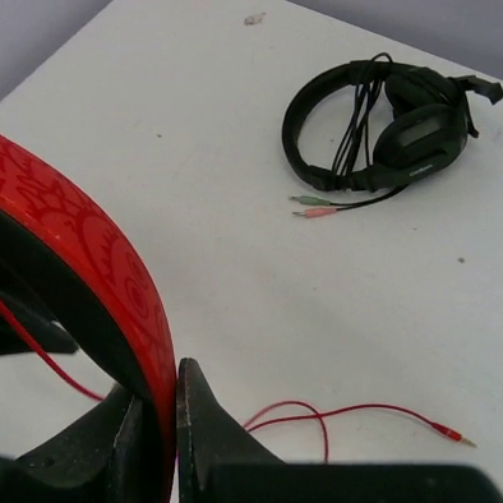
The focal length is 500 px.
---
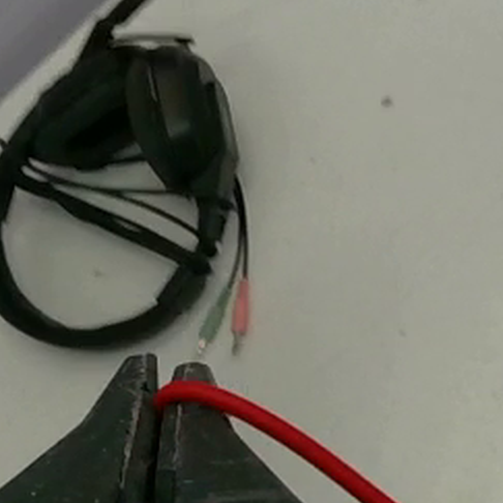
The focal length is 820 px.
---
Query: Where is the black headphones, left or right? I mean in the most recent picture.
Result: left
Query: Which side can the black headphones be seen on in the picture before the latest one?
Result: right
